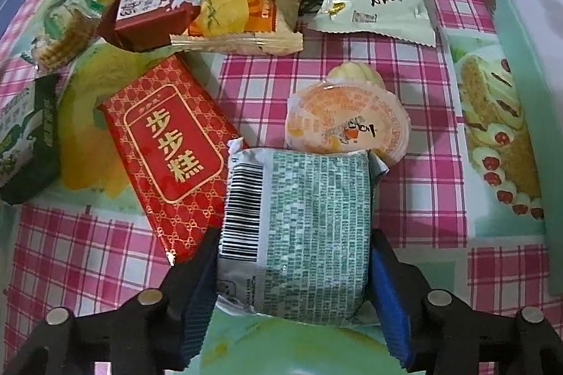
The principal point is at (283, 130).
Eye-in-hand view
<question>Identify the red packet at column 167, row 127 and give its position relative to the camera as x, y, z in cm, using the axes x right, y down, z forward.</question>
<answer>[-5.8, -1.0, 14.6]</answer>
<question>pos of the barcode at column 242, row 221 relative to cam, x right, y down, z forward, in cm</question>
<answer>[-1.5, 2.3, 9.9]</answer>
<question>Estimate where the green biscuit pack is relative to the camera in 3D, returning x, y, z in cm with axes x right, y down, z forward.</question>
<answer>[-14.7, -0.7, 13.8]</answer>
